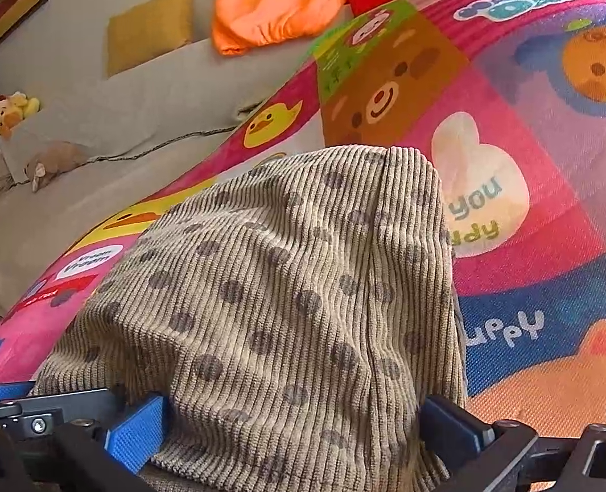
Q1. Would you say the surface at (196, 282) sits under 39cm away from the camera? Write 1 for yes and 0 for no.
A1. 1

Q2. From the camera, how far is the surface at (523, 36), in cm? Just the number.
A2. 28.7

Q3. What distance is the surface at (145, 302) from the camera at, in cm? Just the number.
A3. 16.1

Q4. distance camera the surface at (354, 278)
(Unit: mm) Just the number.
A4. 172

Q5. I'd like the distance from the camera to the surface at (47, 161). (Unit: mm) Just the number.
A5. 1292

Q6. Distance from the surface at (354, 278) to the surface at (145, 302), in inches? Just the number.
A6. 3.4

